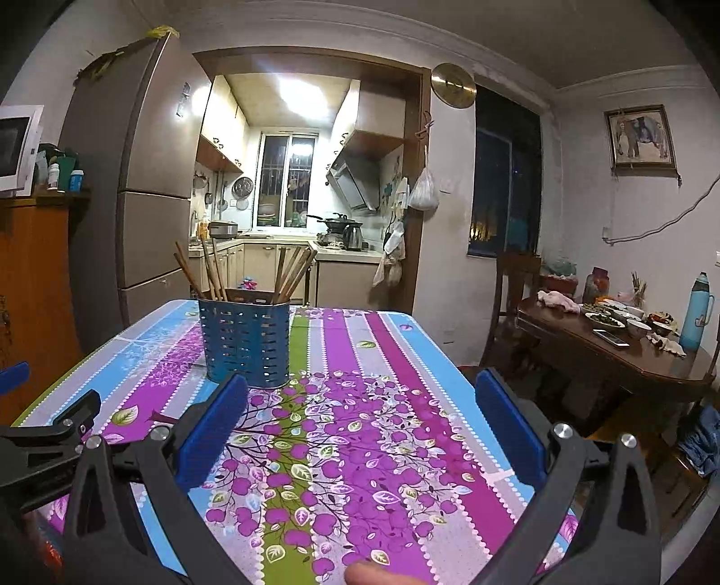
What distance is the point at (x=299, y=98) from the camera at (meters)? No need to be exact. 2.3
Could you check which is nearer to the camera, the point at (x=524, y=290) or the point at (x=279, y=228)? point at (x=524, y=290)
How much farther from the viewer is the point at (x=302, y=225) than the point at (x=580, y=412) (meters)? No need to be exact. 2.7
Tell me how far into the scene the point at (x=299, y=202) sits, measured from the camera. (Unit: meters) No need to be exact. 3.6
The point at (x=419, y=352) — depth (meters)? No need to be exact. 0.6
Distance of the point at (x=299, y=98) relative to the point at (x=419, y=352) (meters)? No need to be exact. 2.9
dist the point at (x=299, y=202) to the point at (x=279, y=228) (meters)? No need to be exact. 0.5
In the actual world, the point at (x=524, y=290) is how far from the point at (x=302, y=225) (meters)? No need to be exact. 2.9
